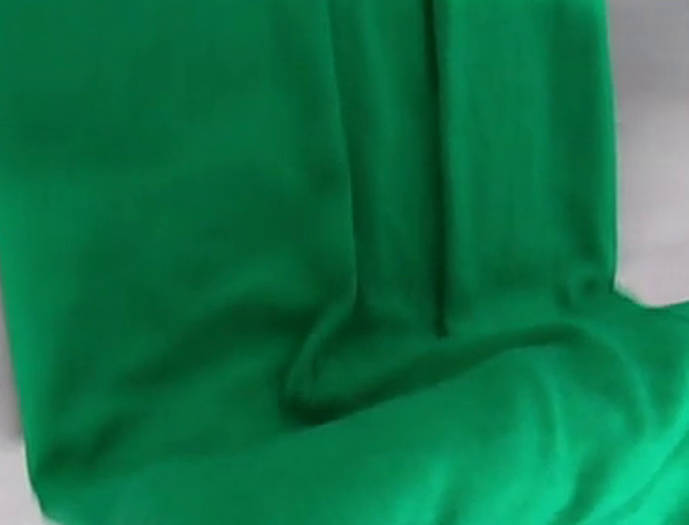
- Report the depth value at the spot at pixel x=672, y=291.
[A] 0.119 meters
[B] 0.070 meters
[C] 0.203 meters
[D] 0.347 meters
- [D] 0.347 meters
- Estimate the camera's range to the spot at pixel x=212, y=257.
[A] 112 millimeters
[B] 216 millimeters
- [B] 216 millimeters
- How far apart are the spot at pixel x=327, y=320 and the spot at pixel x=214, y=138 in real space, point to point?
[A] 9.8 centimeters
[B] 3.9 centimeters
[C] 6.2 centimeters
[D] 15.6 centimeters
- [C] 6.2 centimeters
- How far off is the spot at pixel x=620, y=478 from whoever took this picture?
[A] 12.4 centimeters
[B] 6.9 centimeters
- [A] 12.4 centimeters
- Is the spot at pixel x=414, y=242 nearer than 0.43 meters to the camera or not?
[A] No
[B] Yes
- [B] Yes
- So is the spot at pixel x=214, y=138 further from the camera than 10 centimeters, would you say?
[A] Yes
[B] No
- [A] Yes
